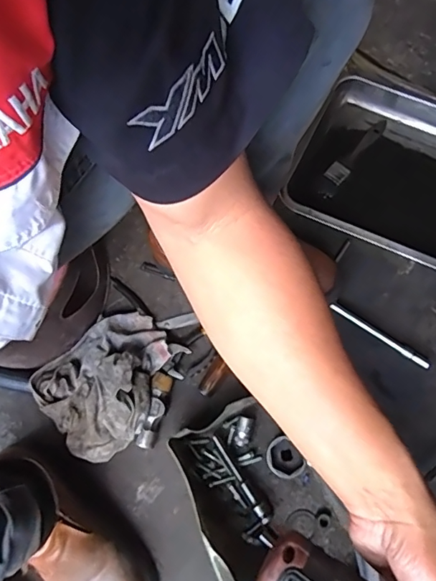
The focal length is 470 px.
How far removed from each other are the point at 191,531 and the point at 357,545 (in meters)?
0.349

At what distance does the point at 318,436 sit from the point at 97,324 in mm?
458

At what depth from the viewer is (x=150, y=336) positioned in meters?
0.690

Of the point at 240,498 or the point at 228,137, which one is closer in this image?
the point at 228,137

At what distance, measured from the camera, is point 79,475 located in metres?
0.662

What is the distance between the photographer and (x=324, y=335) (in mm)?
330

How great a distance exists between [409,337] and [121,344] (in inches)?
16.82

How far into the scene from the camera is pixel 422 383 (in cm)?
67.5

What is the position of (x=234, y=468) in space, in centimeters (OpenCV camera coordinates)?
(2.3, 24.7, 64.9)

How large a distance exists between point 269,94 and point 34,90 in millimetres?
125

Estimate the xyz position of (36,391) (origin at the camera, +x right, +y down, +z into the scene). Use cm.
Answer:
(-26.2, 14.6, 67.4)

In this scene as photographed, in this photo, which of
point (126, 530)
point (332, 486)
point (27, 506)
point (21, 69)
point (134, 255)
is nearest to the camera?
point (21, 69)

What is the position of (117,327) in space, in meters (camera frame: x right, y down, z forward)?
(-0.150, 0.055, 0.699)

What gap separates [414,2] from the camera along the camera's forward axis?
0.928 metres

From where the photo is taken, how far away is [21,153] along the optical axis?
0.227 metres

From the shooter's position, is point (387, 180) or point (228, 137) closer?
point (228, 137)

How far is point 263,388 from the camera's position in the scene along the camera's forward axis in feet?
1.119

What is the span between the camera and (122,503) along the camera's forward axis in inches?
25.93

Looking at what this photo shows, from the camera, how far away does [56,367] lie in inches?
27.29

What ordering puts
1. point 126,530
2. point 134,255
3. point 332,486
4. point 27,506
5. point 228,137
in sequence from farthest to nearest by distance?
point 134,255, point 126,530, point 27,506, point 332,486, point 228,137

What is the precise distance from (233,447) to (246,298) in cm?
40.2

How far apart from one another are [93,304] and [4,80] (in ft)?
1.730
